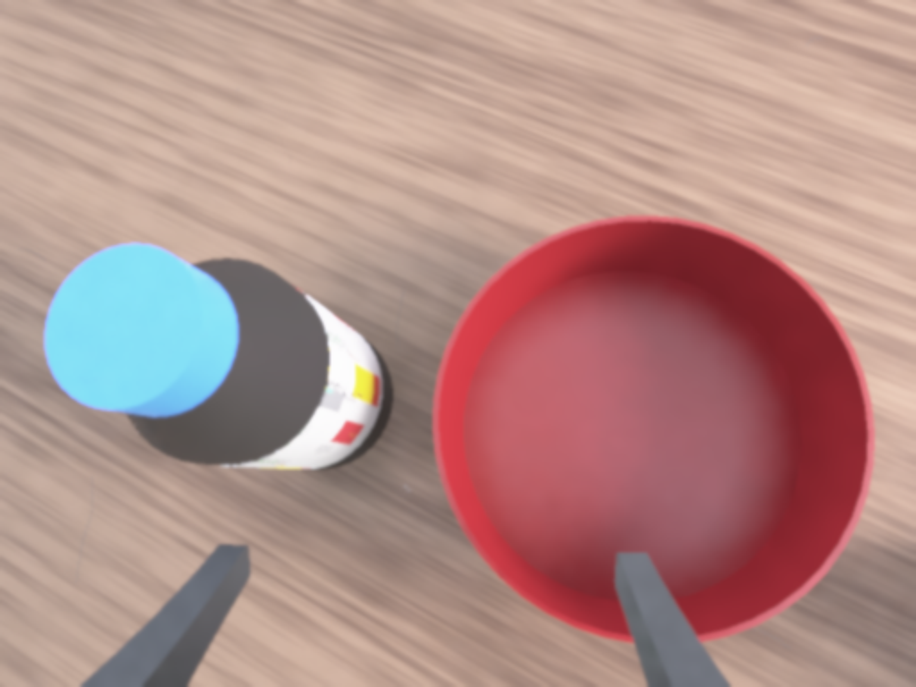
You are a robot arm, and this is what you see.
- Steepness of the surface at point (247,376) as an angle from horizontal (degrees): 63
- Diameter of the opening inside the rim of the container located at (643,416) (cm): 10.2
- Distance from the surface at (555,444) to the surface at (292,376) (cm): 9.2
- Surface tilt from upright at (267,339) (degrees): 27
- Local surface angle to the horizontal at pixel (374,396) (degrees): 90
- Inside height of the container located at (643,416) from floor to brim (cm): 3.9
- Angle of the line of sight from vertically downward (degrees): 14
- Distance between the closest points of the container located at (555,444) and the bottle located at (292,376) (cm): 2.2
